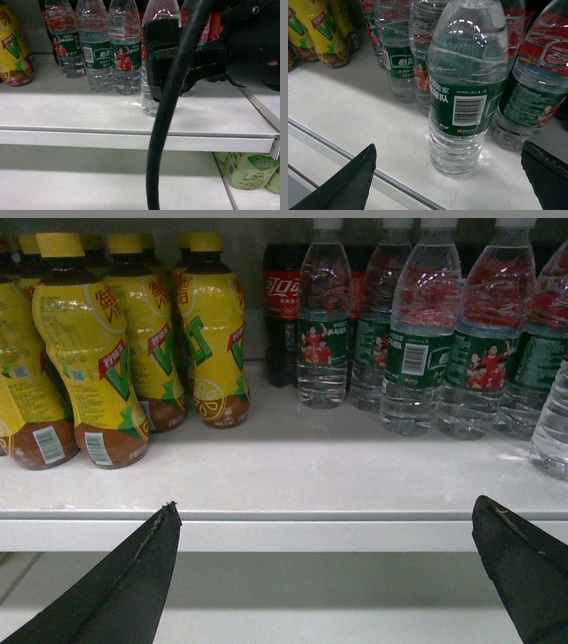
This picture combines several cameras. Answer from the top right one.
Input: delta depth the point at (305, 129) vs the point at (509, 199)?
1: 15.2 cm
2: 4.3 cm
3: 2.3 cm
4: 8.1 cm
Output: 4: 8.1 cm
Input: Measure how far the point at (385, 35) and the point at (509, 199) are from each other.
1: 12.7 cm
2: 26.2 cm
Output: 2: 26.2 cm
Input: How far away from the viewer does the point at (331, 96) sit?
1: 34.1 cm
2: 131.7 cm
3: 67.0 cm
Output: 1: 34.1 cm
